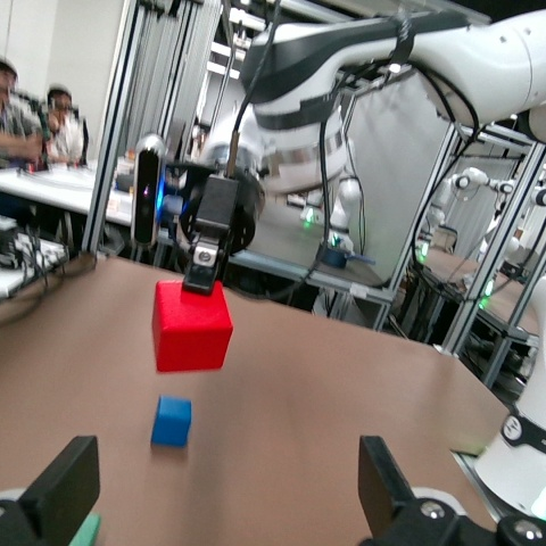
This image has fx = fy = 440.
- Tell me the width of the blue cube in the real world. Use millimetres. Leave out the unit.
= 51
